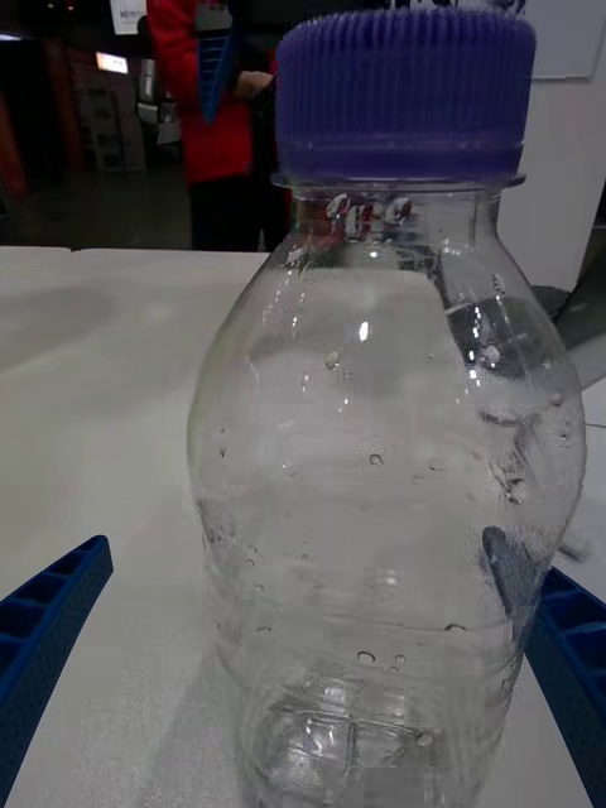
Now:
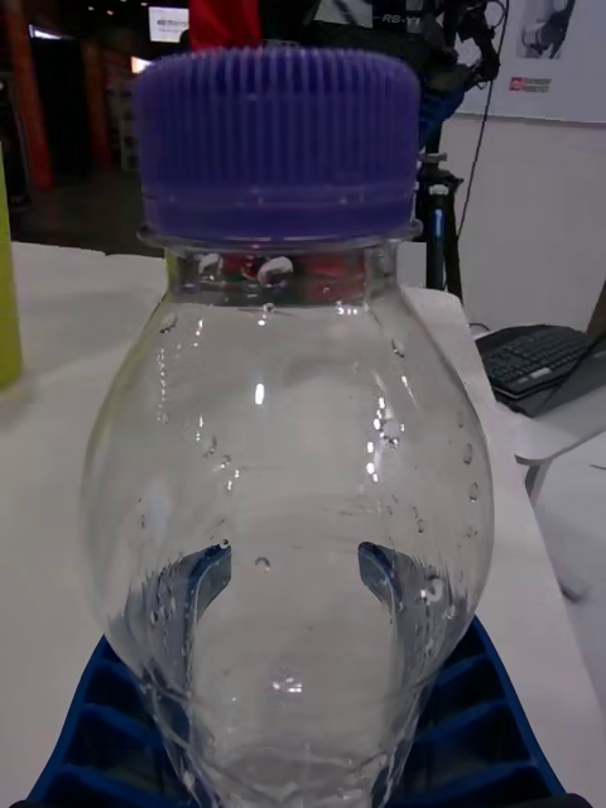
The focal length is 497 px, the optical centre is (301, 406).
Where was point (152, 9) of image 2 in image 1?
[114, 1]
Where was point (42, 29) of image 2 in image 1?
[2, 31]
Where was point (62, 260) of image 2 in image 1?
[26, 259]
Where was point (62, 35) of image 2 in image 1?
[23, 36]
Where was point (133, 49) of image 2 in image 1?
[97, 45]
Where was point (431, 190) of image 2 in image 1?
hidden
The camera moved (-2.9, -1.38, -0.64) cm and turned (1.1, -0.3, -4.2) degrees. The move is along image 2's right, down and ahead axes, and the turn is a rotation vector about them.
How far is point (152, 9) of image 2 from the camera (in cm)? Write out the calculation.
In image 1: (114, 1)
Lens distortion: small
Corrected for the turn = (114, 1) rotated by (-1.1, 0.3, 4.2) degrees = (149, 5)
Shift in y = 5 − 9 = -4 px, too small to triangulate
Estimated depth ≈ 409.9 cm
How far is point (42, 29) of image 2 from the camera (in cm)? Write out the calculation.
In image 1: (2, 31)
Lens distortion: small
Corrected for the turn = (2, 31) rotated by (-1.1, 0.3, 4.2) degrees = (37, 27)
Shift in x = 37 − 42 = -5 px, too small to triangulate
Estimated depth ≈ 406.6 cm
